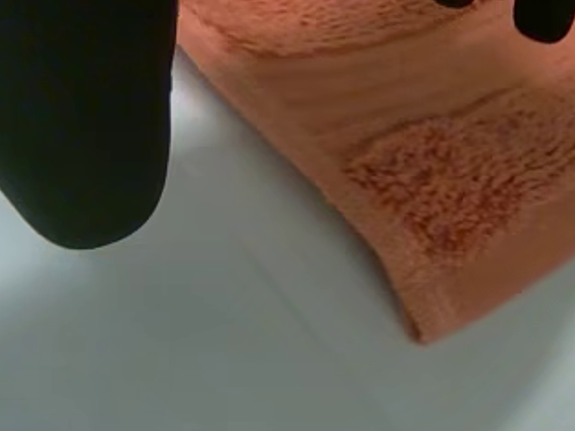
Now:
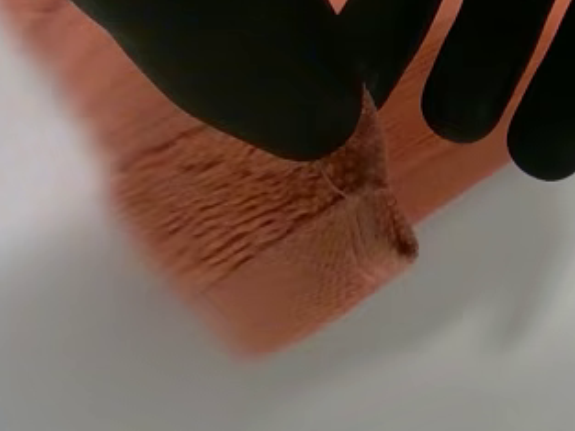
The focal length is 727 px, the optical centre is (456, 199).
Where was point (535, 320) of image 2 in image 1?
out of view
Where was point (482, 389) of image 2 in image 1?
out of view
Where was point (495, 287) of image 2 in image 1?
out of view
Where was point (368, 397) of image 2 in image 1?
out of view
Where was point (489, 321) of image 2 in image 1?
out of view
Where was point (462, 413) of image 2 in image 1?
out of view
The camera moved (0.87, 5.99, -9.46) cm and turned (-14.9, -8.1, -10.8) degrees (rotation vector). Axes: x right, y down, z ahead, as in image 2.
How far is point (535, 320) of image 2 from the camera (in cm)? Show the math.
Same point in image 1: out of view, so can't triangulate
Estimated depth ≈ 21.6 cm
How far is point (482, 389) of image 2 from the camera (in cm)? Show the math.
Same point in image 1: out of view, so can't triangulate
Estimated depth ≈ 20.7 cm
